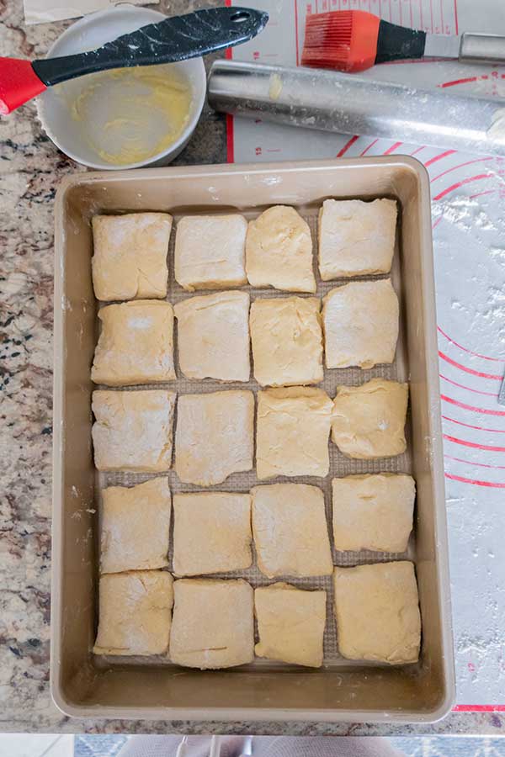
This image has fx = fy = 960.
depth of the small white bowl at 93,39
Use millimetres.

Roughly 650 millimetres

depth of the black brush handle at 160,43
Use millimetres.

Roughly 605 millimetres

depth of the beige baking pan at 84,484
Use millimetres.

Roughly 647 millimetres

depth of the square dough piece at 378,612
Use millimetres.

Roughly 618 millimetres

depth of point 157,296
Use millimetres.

Roughly 671 millimetres

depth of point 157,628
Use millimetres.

Roughly 630 millimetres

